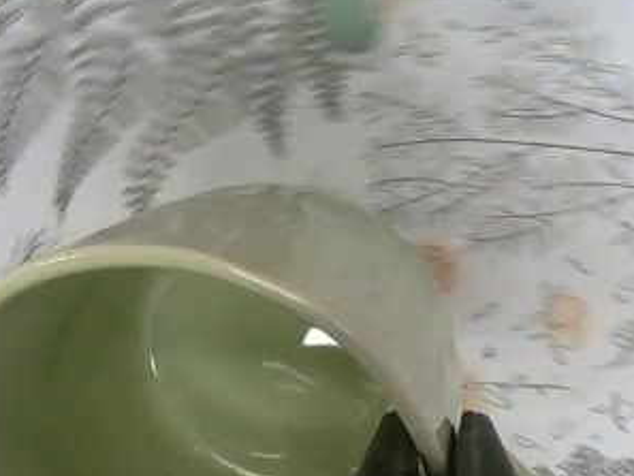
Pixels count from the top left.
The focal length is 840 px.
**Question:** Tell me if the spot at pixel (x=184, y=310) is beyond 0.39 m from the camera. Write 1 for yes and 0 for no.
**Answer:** 0

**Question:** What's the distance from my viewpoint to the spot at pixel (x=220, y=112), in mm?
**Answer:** 245 mm.

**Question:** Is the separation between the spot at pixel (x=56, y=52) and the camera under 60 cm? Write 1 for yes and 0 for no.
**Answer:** 1

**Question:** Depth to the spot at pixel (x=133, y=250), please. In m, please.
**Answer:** 0.116 m.

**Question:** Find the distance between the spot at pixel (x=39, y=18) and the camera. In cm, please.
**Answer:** 24.8 cm.

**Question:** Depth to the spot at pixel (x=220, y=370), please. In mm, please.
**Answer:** 187 mm.

